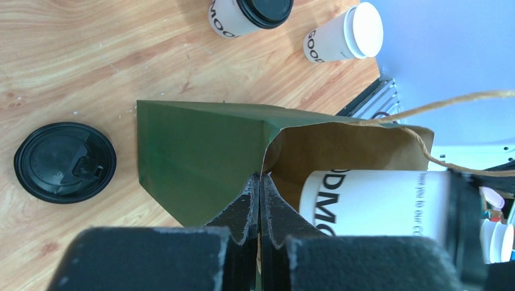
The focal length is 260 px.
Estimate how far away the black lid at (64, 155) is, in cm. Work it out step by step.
Real span ≈ 9.1 cm
Edge pixels: (64, 122), (64, 203)
Span in the image = 203 − 122 = 81 px
Depth = focal length × real span ÷ span in the image = 260 × 9.1 ÷ 81 = 29.2 cm
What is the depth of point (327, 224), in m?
0.194
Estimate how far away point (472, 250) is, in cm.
14.9
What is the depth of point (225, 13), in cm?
35.6
